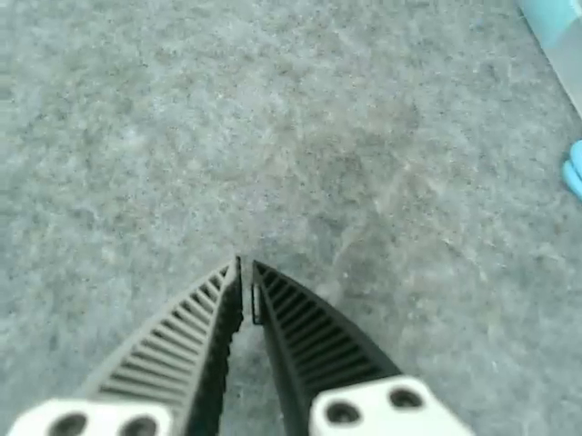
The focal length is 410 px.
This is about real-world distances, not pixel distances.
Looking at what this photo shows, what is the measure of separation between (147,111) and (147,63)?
2.4 cm

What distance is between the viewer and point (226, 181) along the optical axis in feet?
0.554

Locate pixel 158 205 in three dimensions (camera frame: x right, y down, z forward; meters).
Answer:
(-0.051, -0.006, 0.160)

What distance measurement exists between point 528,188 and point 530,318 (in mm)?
63

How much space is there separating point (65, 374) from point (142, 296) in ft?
0.111

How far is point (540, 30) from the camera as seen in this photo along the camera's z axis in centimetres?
23.9

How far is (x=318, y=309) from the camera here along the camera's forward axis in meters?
0.107

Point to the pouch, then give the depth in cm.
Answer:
(555,23), 24.2 cm

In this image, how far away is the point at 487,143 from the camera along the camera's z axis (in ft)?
0.666

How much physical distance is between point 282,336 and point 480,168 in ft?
0.475

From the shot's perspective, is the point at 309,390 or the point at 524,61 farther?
the point at 524,61

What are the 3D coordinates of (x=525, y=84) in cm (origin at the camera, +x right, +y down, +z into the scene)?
(12.7, -7.3, 22.2)

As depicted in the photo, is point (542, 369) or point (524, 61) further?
point (524, 61)

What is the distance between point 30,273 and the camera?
0.143m

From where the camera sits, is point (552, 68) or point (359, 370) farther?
point (552, 68)

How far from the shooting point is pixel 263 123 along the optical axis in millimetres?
181

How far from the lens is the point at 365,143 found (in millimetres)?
189

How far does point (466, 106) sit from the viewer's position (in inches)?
8.20
